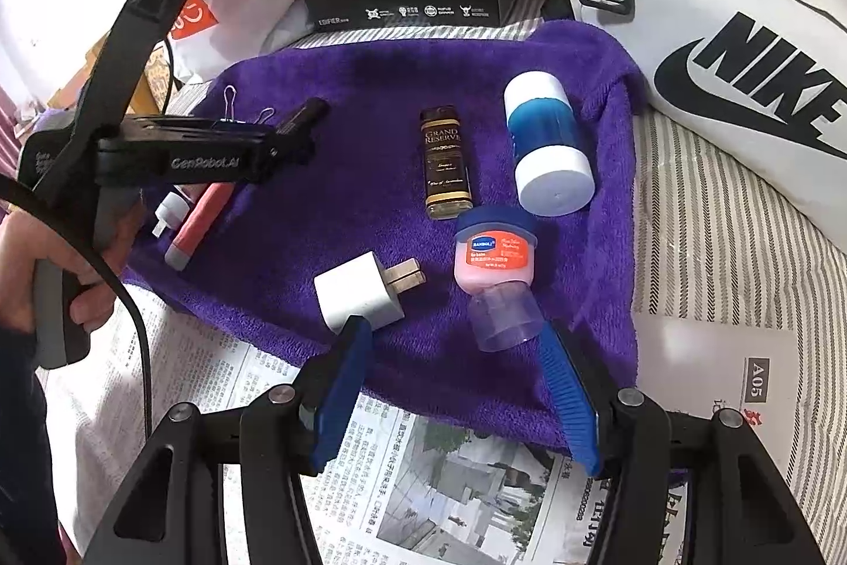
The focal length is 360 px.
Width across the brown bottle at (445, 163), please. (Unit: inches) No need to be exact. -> The brown bottle at (445, 163): about 1in.
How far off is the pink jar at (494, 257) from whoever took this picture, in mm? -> Approximately 144mm.
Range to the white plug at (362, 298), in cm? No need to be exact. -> Maybe 13cm.
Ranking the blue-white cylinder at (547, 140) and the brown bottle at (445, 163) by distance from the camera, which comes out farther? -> It would be the brown bottle.
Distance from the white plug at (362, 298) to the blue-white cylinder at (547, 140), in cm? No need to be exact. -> Just about 10cm.
